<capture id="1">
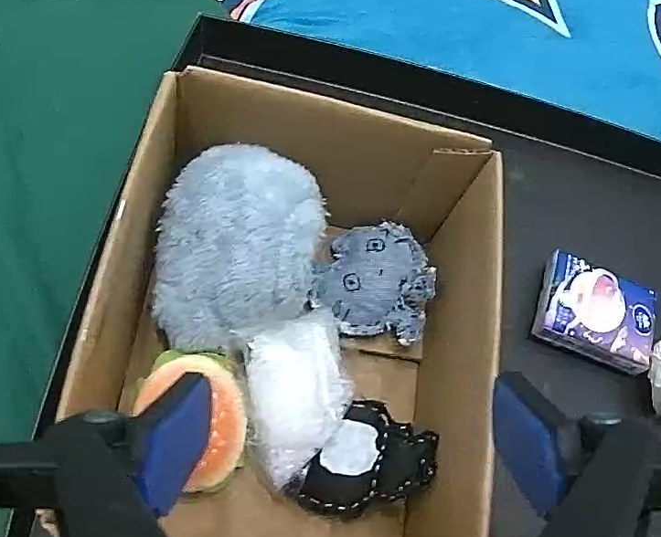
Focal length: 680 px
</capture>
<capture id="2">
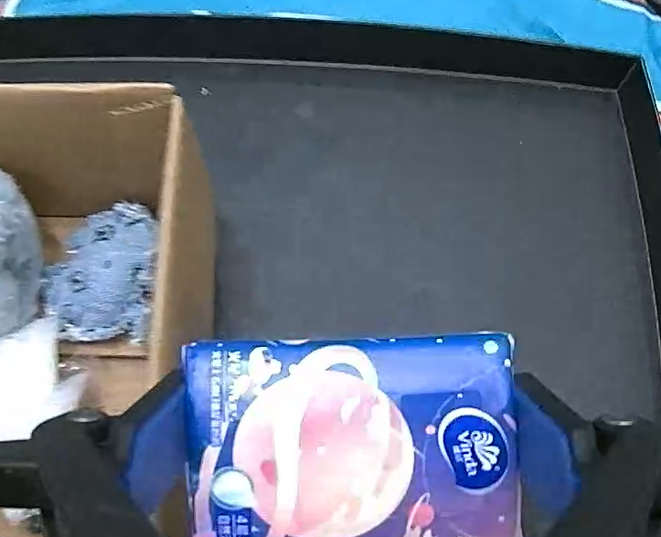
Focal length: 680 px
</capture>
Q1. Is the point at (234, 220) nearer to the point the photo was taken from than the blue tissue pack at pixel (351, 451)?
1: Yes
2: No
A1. 2

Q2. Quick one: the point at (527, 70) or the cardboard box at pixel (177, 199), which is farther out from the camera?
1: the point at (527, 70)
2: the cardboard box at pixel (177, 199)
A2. 1

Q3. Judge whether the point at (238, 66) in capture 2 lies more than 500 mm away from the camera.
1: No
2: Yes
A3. 1

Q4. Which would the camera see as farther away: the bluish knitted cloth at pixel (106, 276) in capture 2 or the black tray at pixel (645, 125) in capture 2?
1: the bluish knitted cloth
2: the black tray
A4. 2

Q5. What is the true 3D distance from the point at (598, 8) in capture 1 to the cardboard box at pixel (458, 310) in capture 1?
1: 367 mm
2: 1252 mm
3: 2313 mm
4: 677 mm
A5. 1

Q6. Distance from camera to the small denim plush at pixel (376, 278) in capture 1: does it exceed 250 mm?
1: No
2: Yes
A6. 2

